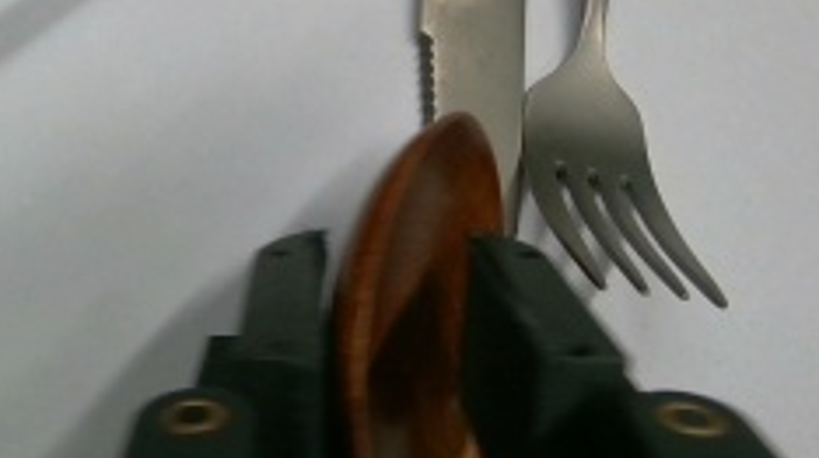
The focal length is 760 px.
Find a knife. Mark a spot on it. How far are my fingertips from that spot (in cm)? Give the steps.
Where the fingertips would meet: pixel (394, 299), depth ~ 11.4 cm
Knife: pixel (470, 43), depth ~ 14.2 cm
Ahead = object depth - fingertip depth = 14.2 - 11.4 = 2.8 cm
Right of the fingertips ~ 1.7 cm
Down from the fingertips ~ -4.6 cm
Distance = sqrt(ahead**2 + right**2 + down**2) = sqrt(2.8**2 + 1.7**2 + (-4.6)**2) = 5.6 cm
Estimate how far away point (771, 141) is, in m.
0.14
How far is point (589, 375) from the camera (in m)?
0.07
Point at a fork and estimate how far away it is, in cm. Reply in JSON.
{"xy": [582, 124], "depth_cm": 13.5}
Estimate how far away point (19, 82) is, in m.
0.13
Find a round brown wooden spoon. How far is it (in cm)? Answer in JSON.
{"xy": [435, 204], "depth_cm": 9.8}
